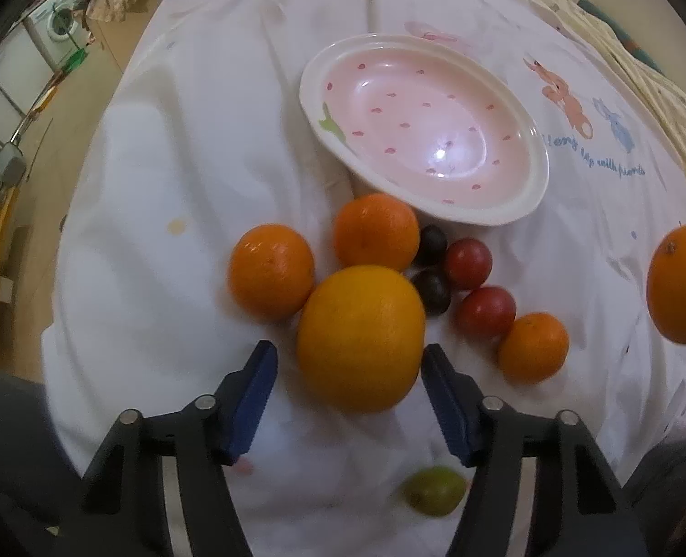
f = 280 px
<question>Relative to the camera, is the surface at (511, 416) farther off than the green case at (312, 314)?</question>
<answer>not found</answer>
<question>Can you see the pink plate?</question>
<answer>yep</answer>
<question>So how far is the surface at (120, 365) from the big orange at (360, 337)? [cm]</question>
<answer>11.7cm</answer>
<question>From this vantage point, how far off is the surface at (518, 198)? [cm]</question>
<answer>15.7cm</answer>
<question>Report the point-to-point distance between the surface at (528, 320) and the surface at (558, 160). [cm]</question>
<answer>17.4cm</answer>
